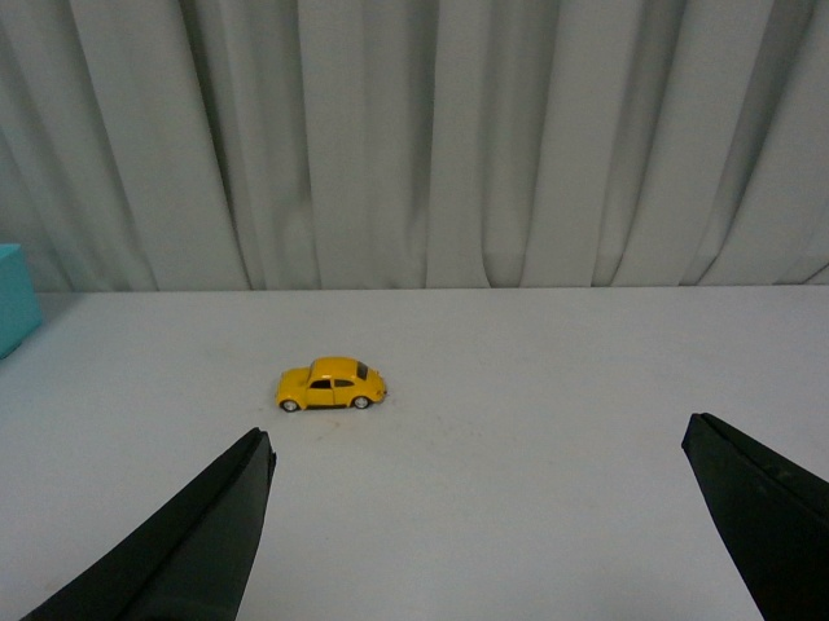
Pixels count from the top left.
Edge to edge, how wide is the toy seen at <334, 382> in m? Around 0.044 m
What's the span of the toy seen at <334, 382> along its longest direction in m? Around 0.094 m
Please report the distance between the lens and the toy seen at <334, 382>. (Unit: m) Around 0.445 m
